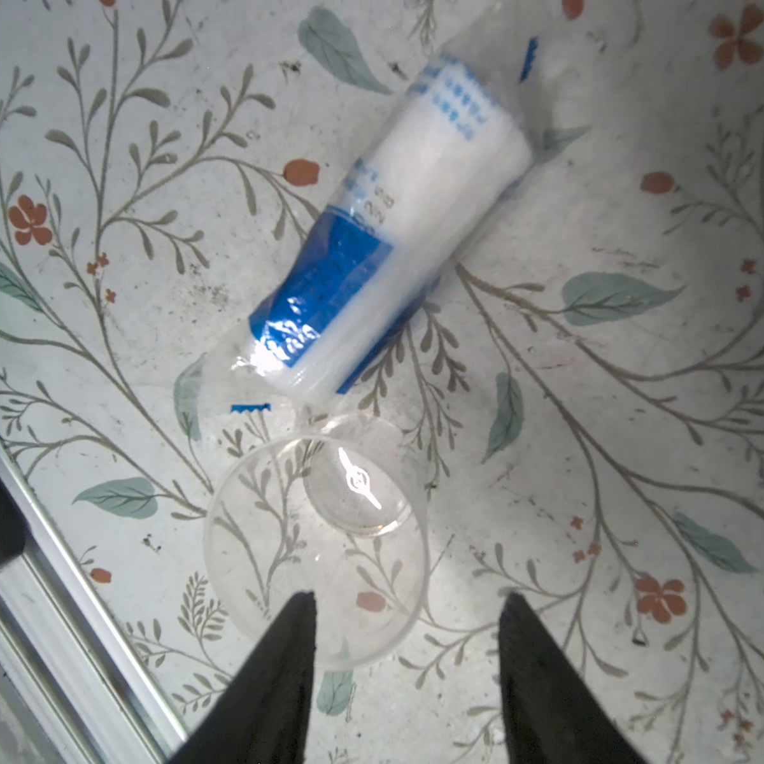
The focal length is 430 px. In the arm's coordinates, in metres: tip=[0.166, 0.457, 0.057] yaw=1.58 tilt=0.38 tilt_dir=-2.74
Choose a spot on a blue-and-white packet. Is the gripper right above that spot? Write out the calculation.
Blue-and-white packet: at (381, 237)
Going straight down, the gripper lands at: (425, 520)
Offset right in the image ≈ -0.007 m
Offset up in the image ≈ 0.079 m
Image right, in the arm's axes = (cos(yaw), sin(yaw)) = (cos(1.58), sin(1.58)) = (-0.009, 1.000)
Image up, in the arm's axes = (-sin(yaw), cos(yaw)) = (-1.000, -0.009)
Move = offset right × image right + offset up × image up = -0.007 × (-0.009, 1.000) + 0.079 × (-1.000, -0.009) = (-0.079, -0.008) m
Target = tip + move = (0.166, 0.457) + (-0.079, -0.008) = (0.087, 0.449) m
Length of the move = √((-0.079)² + (-0.008)²) = 0.079 m
Lined up (within 0.02 m)? 0.079 ≥ 0.02, so no
